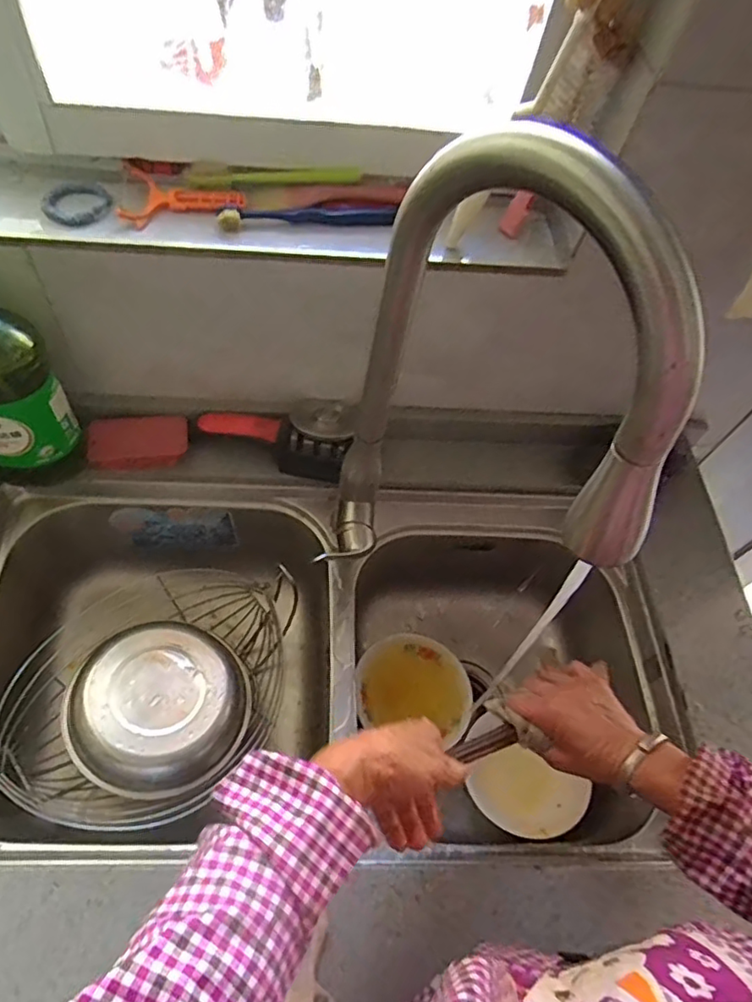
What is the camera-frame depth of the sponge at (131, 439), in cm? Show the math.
Edges: (86, 446), (188, 440)
Physical span parallel to the image plane ≈ 12.0 cm
Span in pixels = √((188 − 86)² + (446 − 440)²) = 102 px
Focal length ≈ 590 px
Depth = focal length × physical span ÷ span in pixels = 590 × 12.0 ÷ 102 = 69.4 cm
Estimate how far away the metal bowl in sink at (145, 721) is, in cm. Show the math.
Edges: (62, 709), (251, 709)
Physical span parallel to the image plane ≈ 21.3 cm
Span in pixels = 251 − 62 = 189 px
Depth = focal length × physical span ÷ span in pixels = 590 × 21.3 ÷ 189 = 66.5 cm
